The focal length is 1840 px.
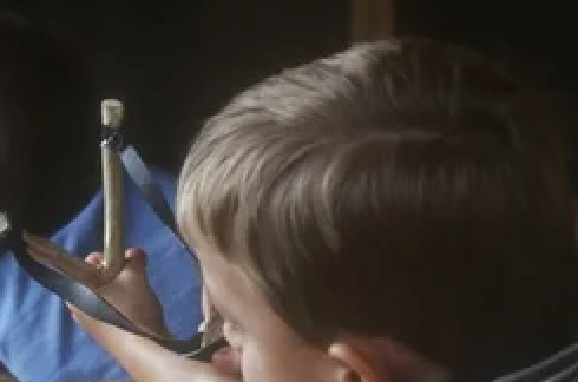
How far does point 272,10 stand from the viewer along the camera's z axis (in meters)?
5.10

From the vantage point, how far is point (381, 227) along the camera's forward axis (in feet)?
2.99

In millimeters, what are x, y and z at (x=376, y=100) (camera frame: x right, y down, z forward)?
(44, -46, 940)

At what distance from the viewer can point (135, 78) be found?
499 cm

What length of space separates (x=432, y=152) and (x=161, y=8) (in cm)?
415

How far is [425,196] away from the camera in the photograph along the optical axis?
0.91 meters

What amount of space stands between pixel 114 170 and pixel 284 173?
519 millimetres

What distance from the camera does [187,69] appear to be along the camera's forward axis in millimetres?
5037

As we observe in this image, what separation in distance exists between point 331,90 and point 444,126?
6cm

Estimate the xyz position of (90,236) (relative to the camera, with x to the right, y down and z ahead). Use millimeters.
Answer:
(-195, 45, 1803)

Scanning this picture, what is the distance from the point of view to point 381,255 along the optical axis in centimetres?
92

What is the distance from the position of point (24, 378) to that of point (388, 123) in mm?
945

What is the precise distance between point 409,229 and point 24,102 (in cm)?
113

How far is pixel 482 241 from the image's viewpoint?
915 millimetres

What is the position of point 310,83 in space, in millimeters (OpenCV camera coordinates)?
(11, -56, 970)

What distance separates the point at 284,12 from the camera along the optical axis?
5.11 metres

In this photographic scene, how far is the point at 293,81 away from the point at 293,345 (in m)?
0.14

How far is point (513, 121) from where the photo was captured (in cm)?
94
